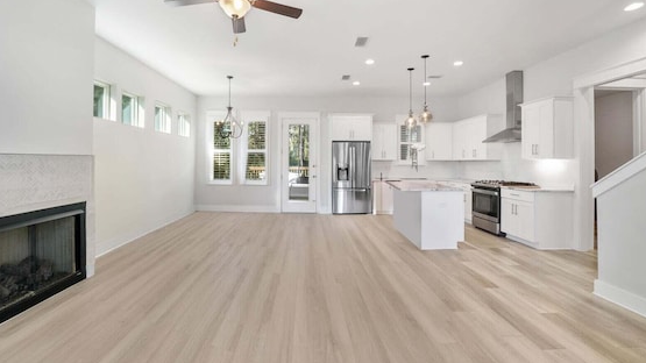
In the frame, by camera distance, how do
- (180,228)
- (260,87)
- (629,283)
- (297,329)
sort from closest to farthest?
(297,329), (629,283), (180,228), (260,87)

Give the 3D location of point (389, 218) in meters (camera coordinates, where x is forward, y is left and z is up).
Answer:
(7.18, -1.52, -0.84)

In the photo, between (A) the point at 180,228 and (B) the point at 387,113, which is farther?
(B) the point at 387,113

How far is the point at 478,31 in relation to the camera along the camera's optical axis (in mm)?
4027

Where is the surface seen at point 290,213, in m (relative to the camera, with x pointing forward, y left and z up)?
(7.71, 0.83, -0.80)

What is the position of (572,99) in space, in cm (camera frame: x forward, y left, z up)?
(465, -369, 122)

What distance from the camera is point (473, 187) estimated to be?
6.11 meters

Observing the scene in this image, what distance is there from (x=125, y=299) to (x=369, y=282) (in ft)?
7.65

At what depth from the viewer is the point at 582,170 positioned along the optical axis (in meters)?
4.53

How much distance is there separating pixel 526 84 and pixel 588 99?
4.18ft

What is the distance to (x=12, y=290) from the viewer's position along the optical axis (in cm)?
248

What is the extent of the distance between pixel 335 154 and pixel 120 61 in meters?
4.64

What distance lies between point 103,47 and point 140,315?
147 inches

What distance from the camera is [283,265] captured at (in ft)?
12.2

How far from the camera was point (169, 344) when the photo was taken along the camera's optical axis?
6.73ft

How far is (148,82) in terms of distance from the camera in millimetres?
5316

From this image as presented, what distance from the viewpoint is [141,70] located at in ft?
16.6

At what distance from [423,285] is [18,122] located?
3937 mm

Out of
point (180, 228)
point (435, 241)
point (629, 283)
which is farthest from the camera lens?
point (180, 228)

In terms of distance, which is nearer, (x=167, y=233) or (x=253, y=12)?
(x=253, y=12)

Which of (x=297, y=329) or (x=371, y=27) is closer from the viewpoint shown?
(x=297, y=329)

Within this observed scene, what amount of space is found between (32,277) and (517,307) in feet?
14.0

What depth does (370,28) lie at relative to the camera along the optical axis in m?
3.88
